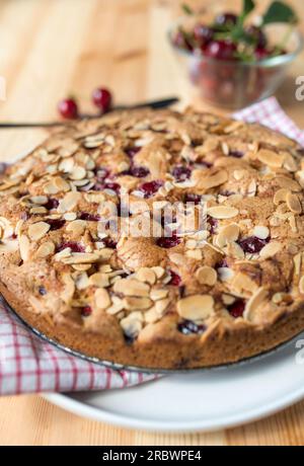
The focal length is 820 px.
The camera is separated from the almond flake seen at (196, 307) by 46.9 cm.
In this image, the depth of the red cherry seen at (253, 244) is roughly 51.0 cm.
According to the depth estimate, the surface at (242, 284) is 48.0 cm from the camera.
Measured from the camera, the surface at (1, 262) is 50.0 cm away.
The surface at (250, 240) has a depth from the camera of 51.3 cm.
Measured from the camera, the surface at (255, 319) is 46.6 cm away.
